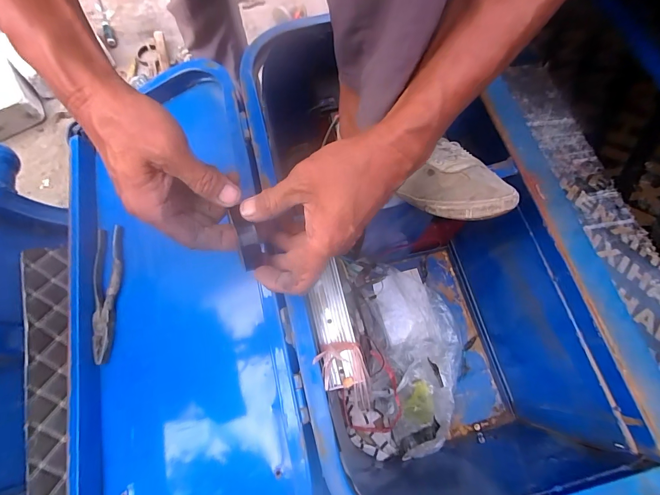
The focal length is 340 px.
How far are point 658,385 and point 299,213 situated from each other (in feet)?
1.291

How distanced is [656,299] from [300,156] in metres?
0.592

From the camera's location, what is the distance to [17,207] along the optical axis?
55.7 cm

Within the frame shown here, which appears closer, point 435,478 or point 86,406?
point 86,406

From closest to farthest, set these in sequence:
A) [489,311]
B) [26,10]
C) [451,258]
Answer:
[26,10] → [489,311] → [451,258]

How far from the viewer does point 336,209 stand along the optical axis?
25.2 cm

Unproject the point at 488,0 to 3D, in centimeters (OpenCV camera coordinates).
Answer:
(10.8, -16.9, 23.2)

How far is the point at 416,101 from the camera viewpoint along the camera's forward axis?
244 millimetres

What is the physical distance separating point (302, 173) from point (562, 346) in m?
0.386

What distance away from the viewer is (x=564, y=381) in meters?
0.426

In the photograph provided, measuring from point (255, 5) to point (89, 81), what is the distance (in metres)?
1.155

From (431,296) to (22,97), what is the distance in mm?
1182

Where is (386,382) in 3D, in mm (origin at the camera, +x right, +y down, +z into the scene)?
(90, 214, 540)

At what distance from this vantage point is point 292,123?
0.600 meters

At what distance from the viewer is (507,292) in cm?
50.9

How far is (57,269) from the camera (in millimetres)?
572

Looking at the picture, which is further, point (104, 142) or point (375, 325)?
point (375, 325)

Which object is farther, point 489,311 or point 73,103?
point 489,311

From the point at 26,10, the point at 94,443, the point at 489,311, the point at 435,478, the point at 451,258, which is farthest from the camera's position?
the point at 451,258

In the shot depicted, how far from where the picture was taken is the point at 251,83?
0.459m

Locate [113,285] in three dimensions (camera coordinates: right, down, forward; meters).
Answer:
(-0.309, 0.054, 0.485)

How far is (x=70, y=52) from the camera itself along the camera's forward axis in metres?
0.233

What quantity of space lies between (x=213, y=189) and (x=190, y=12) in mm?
535
